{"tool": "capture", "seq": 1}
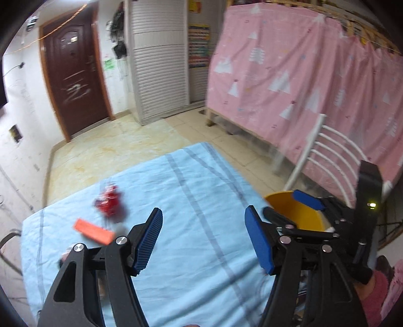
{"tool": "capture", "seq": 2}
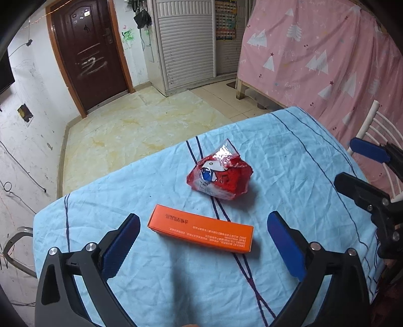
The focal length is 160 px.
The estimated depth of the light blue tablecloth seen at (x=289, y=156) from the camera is 7.6 inches.
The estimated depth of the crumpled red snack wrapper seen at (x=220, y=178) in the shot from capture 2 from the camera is 5.6 inches.
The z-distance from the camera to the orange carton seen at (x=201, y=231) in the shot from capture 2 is 4.8 inches.
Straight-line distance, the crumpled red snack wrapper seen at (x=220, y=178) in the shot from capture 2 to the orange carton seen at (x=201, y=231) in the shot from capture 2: 2.0 inches.
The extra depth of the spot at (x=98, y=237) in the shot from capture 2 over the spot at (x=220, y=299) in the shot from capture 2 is 1.2 inches.
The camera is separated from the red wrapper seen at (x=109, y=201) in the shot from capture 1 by 8.8 inches.
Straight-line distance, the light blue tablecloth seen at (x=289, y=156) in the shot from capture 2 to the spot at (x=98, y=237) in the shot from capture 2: 10.4 inches.
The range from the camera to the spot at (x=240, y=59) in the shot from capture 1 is 43.3 inches.
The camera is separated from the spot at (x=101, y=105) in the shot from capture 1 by 71.3 inches.
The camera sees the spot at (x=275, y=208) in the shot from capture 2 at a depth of 6.0 inches.
